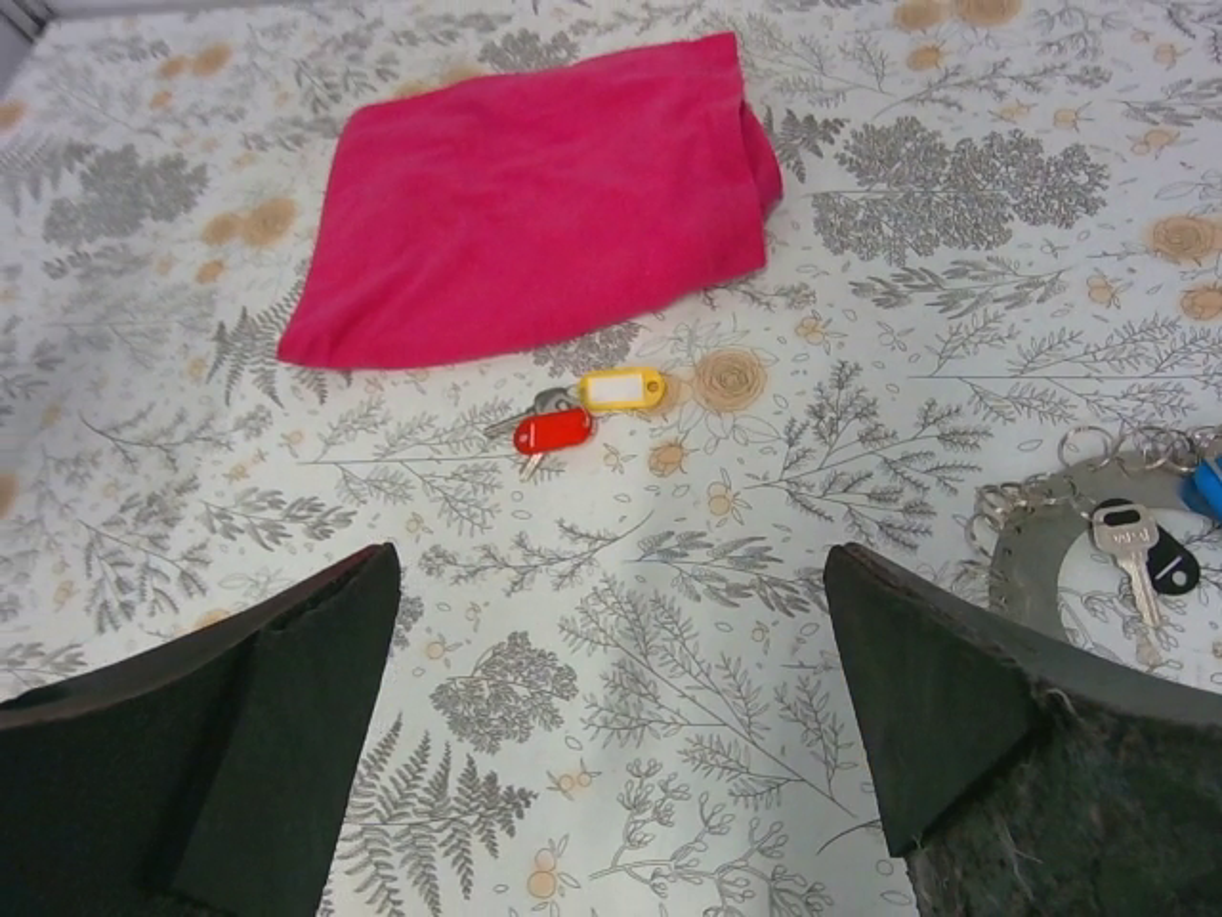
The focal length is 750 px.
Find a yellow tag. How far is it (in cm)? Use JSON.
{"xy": [613, 390], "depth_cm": 41.1}
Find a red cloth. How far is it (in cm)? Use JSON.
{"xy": [520, 211], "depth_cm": 46.0}
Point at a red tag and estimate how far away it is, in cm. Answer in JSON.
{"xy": [566, 428], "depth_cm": 40.5}
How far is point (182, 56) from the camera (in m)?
0.65
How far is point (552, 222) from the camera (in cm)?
44.8
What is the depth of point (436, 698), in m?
0.38
